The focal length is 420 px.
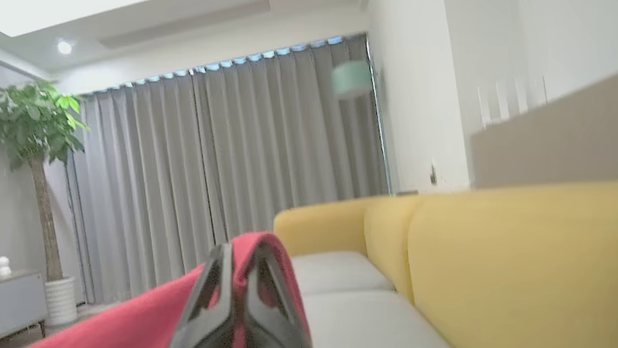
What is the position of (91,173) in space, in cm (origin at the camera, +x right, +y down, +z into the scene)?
(-206.2, -2.6, 374.9)

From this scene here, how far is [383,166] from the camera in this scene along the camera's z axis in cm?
372.4

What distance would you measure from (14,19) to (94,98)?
3.316 ft

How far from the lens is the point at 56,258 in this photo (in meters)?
3.010

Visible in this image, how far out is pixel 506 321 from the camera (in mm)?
764

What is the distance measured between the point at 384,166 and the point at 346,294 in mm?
2308

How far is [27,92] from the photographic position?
292.1cm

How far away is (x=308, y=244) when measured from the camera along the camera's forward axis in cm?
283.4

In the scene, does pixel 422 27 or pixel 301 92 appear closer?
pixel 422 27

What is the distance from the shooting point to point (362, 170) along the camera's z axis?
3.722m

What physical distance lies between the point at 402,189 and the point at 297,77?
4.476ft

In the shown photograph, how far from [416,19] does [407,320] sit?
5.352 feet

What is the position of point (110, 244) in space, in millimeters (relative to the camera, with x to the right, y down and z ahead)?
(-1875, 657, 3695)

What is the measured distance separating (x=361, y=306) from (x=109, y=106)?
3.374 m

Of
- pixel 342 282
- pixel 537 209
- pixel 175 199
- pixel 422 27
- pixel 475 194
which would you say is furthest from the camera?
pixel 175 199

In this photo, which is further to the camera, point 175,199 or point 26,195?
point 175,199

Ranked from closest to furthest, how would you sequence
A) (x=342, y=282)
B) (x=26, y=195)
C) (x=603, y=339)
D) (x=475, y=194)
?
(x=603, y=339)
(x=475, y=194)
(x=342, y=282)
(x=26, y=195)

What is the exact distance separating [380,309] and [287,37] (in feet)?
9.709

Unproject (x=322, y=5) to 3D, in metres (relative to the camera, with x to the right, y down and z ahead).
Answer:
(0.092, -1.397, 3.737)

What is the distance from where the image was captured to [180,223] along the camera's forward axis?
3703 mm

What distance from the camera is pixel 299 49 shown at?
12.507 ft

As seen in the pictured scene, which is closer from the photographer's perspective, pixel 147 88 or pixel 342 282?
pixel 342 282

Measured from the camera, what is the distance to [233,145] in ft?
12.303
